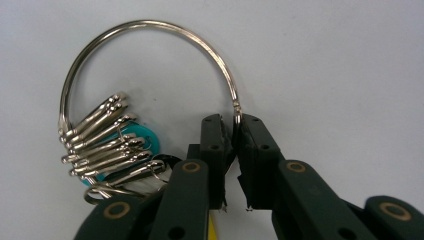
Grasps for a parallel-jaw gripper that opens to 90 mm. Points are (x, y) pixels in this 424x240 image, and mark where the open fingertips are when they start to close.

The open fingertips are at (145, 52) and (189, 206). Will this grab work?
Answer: No

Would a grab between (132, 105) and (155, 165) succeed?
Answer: No

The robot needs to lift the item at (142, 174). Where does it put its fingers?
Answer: [[89, 65], [136, 213]]

